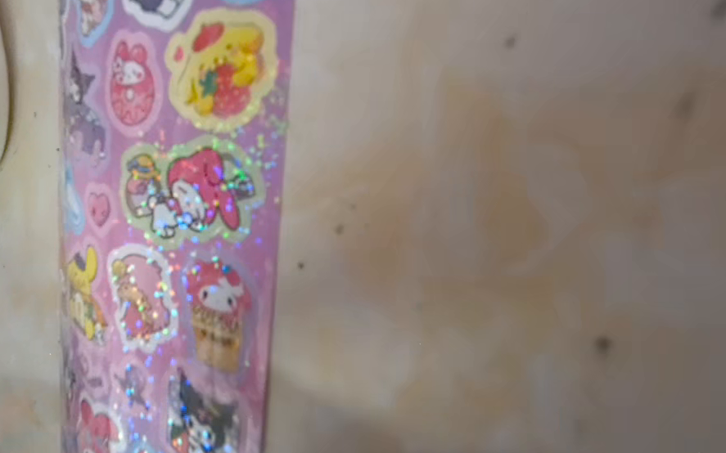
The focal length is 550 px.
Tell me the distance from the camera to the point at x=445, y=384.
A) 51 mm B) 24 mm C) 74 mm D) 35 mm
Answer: C
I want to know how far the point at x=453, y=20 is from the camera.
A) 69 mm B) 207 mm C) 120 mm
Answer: A
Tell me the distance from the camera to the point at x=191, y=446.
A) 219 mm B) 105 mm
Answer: B
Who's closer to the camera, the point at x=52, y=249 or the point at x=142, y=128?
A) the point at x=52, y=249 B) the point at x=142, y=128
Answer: B
